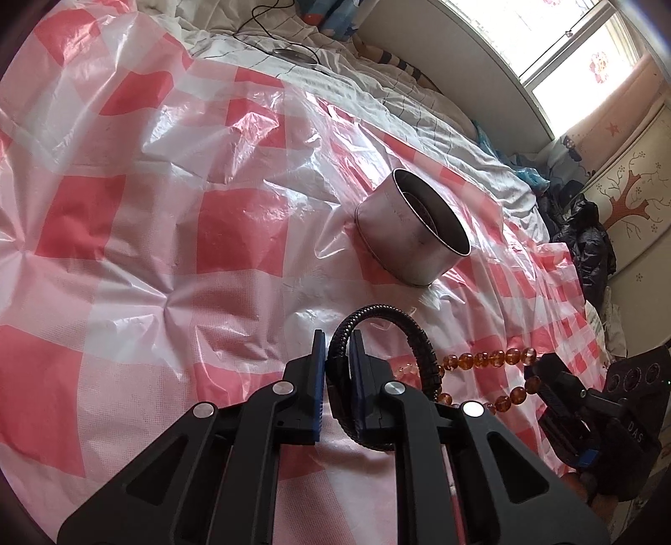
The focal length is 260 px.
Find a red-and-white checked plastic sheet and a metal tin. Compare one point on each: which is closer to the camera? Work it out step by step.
Red-and-white checked plastic sheet: at (180, 241), depth ≈ 12.5 cm
Metal tin: at (406, 224), depth ≈ 17.7 cm
Compare the depths: 12.5 < 17.7
Answer: red-and-white checked plastic sheet
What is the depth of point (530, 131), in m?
0.906
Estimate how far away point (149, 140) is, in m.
0.114
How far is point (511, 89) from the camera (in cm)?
74.8
